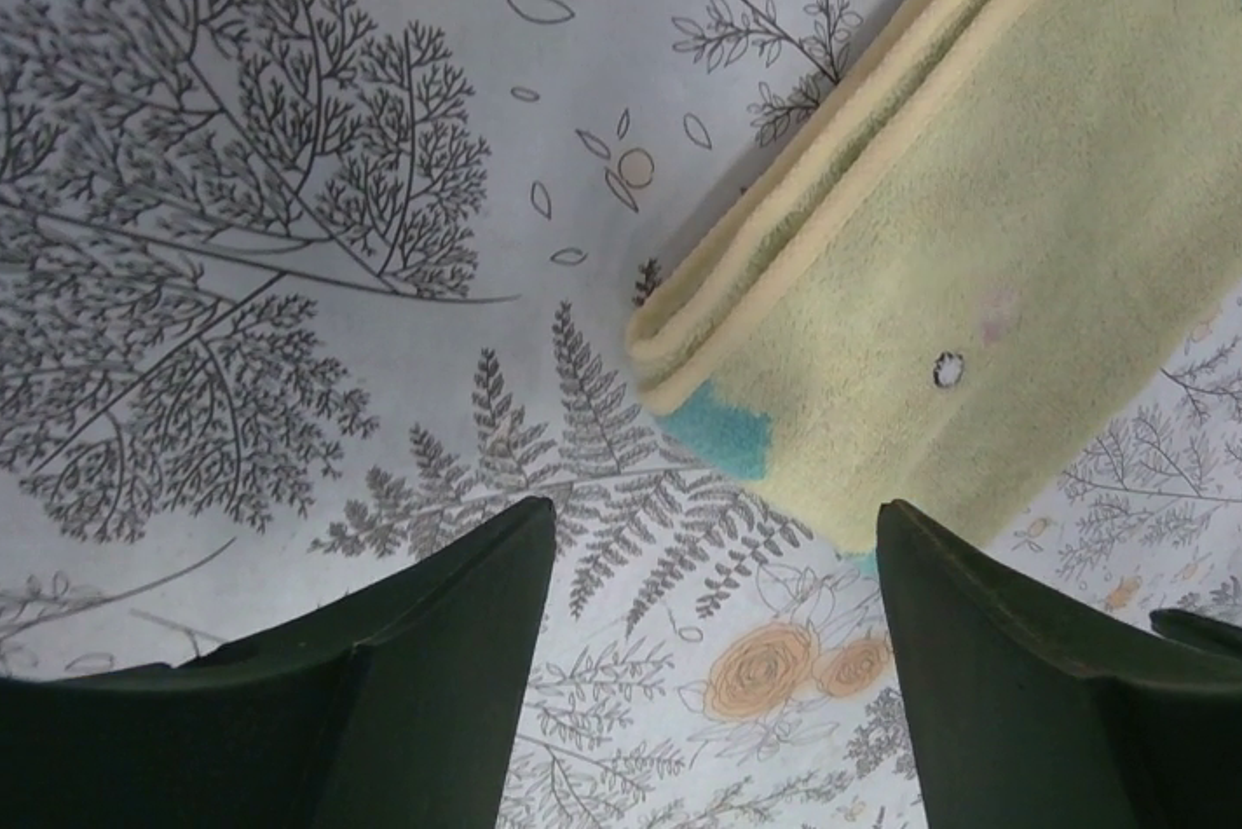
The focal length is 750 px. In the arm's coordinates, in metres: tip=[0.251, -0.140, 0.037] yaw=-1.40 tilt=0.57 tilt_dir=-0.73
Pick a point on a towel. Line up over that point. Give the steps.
Towel: pixel (1049, 170)
Going straight down, the gripper lands at: (651, 434)
Gap right in the picture ≈ 0.097 m
Gap up in the picture ≈ 0.054 m
Picture right, in the arm's axes = (cos(yaw), sin(yaw)) = (cos(-1.40), sin(-1.40)) = (0.170, -0.985)
Picture up, in the arm's axes = (-sin(yaw), cos(yaw)) = (0.985, 0.170)
Move = gap right · picture right + gap up · picture up = 0.097 · (0.170, -0.985) + 0.054 · (0.985, 0.170) = (0.070, -0.086) m
Goal = tip + move = (0.251, -0.140) + (0.070, -0.086) = (0.321, -0.226) m
Distance to move = √(0.070² + (-0.086)²) = 0.111 m
Lined up before the move (within 0.02 m)? 0.111 ≥ 0.02, so no
